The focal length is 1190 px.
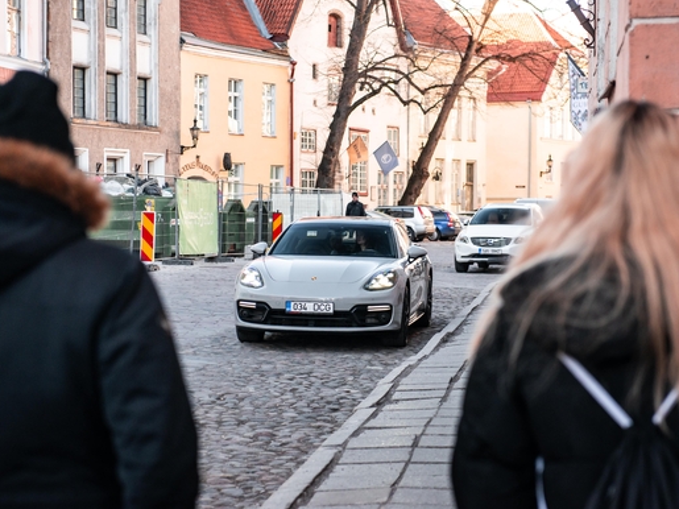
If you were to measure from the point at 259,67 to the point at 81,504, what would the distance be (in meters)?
47.2

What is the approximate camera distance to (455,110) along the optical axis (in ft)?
218

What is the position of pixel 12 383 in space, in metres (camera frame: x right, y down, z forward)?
(-0.64, 0.25, 2.32)

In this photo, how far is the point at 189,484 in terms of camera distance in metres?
2.41

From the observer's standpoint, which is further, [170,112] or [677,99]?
[170,112]

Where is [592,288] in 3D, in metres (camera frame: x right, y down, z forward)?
(0.47, 0.06, 2.22)

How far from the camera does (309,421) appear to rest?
28.0ft

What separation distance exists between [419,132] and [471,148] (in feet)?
22.5

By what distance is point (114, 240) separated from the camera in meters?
24.7

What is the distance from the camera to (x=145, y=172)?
136ft

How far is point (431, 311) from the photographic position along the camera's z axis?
16.6 m

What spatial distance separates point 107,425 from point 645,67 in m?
3.67

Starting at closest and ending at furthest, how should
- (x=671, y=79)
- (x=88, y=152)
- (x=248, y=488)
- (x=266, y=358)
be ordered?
(x=671, y=79) < (x=248, y=488) < (x=266, y=358) < (x=88, y=152)

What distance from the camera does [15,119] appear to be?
2419 millimetres

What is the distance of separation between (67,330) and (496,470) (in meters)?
0.89

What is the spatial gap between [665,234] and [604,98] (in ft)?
18.0

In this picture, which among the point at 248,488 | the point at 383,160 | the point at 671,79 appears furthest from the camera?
the point at 383,160

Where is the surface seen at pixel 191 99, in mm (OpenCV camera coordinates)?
(-5517, -5787, 44604)

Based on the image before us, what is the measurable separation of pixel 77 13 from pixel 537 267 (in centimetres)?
3798

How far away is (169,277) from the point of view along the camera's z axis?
73.5ft

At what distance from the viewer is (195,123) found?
43912 mm

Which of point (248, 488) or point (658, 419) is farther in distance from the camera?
point (248, 488)

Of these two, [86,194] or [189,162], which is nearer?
[86,194]
